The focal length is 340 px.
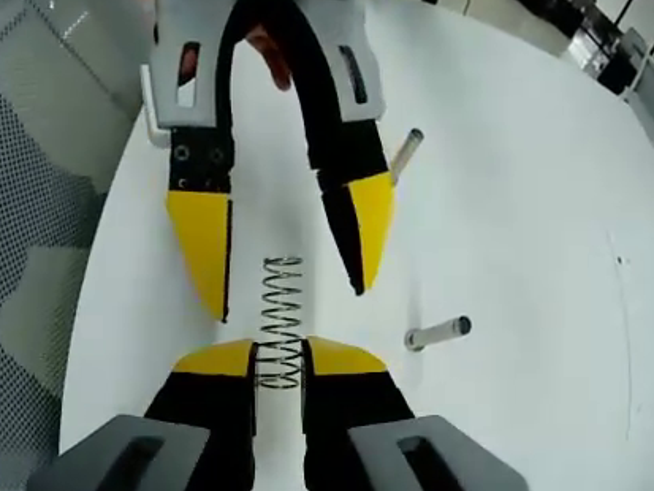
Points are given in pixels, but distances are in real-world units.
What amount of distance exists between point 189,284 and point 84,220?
11.0cm

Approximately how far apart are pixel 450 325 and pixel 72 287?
0.262 metres

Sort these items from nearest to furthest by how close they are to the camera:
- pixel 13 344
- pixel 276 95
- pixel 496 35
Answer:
pixel 13 344 → pixel 276 95 → pixel 496 35

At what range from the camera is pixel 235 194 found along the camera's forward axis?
234 mm

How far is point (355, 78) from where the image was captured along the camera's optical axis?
0.126m

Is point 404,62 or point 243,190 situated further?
point 404,62

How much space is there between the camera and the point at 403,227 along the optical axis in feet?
0.851

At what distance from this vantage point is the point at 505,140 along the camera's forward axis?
34.7 cm

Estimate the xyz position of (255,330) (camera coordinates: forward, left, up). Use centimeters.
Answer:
(20.2, 4.2, -5.3)

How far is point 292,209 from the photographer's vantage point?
0.790 feet

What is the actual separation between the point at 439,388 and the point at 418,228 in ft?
0.406

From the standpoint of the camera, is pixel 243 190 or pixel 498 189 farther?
pixel 498 189

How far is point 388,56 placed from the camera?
0.358m

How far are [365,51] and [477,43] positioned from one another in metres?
0.474

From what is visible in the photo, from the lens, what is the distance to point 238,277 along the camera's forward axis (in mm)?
211

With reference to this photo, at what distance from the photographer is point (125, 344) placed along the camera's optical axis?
6.87 inches

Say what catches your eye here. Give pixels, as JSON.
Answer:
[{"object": "spring", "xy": [284, 298]}]

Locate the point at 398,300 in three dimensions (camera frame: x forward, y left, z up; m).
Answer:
(0.234, -0.051, -0.039)
